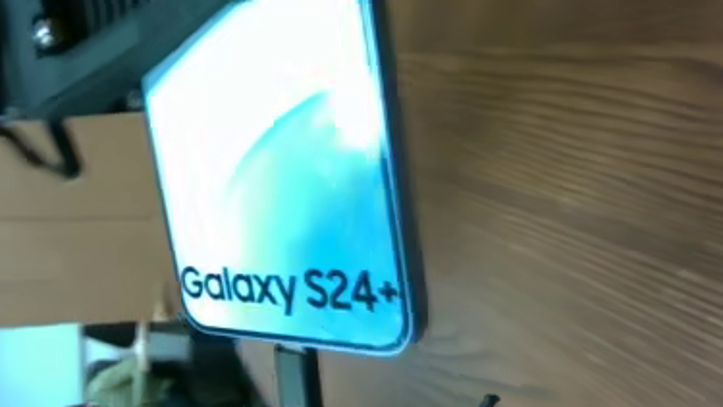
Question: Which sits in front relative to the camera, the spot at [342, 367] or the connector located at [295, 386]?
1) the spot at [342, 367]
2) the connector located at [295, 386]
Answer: 2

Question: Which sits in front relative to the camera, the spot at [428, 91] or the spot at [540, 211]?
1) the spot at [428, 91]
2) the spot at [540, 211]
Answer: 2

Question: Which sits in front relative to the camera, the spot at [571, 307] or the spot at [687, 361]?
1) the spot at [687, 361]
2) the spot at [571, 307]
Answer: 1

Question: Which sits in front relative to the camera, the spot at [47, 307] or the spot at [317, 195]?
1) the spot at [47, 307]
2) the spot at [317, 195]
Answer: 2

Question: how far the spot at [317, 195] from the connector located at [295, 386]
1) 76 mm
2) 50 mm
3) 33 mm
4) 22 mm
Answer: 2

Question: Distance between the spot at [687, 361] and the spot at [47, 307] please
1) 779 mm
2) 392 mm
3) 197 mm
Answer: 1

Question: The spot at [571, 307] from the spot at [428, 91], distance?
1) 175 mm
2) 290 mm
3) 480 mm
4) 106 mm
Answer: 1

